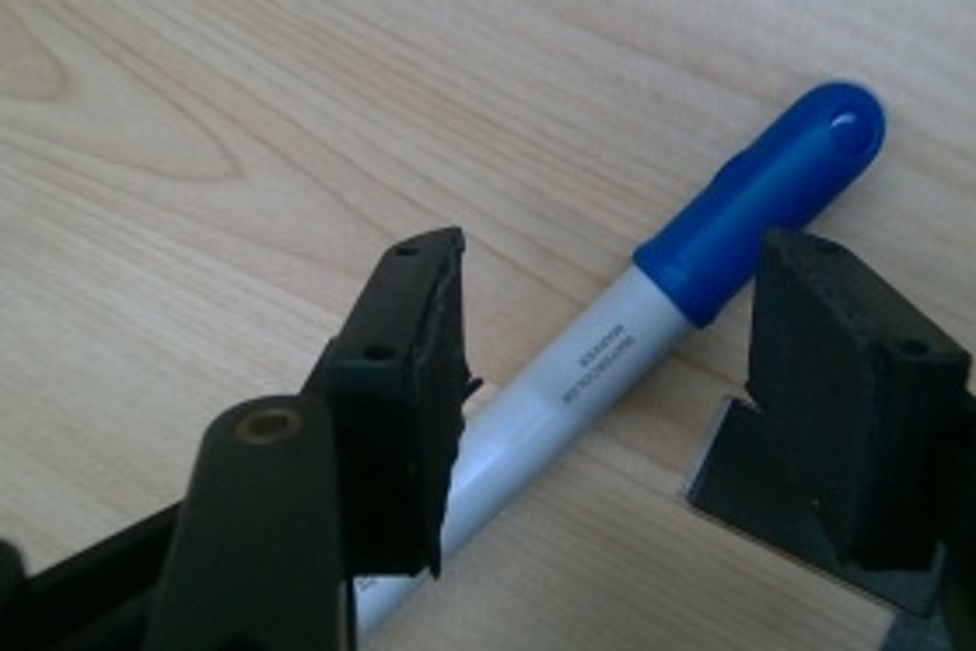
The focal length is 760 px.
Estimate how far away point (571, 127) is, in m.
0.139
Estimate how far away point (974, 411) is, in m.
0.069
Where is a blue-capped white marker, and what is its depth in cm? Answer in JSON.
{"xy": [711, 260], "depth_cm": 12.7}
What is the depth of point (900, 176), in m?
0.134
